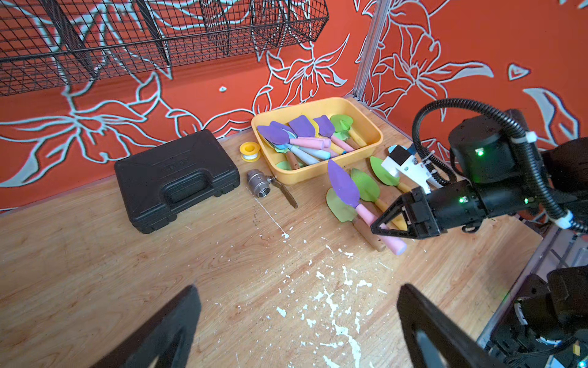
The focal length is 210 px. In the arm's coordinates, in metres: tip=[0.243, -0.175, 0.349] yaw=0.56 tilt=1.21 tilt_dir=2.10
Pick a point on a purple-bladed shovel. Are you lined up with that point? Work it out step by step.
Purple-bladed shovel: pixel (344, 185)
Spot straight below the gripper: (284, 356)
Error right in the image: about 0.110 m
Error up in the image: about 0.245 m
Image right, in the arm's axes = (cos(yaw), sin(yaw)) = (cos(0.56), sin(0.56)) = (0.847, 0.531)
Image up, in the arm's axes = (-sin(yaw), cos(yaw)) = (-0.531, 0.847)
Move = error right * image right + error up * image up = 0.110 * (0.847, 0.531) + 0.245 * (-0.531, 0.847) = (-0.037, 0.266) m
Target = tip + move = (0.243, -0.175) + (-0.037, 0.266) = (0.206, 0.091) m
Distance to move = sqrt((-0.037)^2 + 0.266^2) = 0.269 m
Lined up (within 0.02 m)? 0.269 >= 0.02, so no
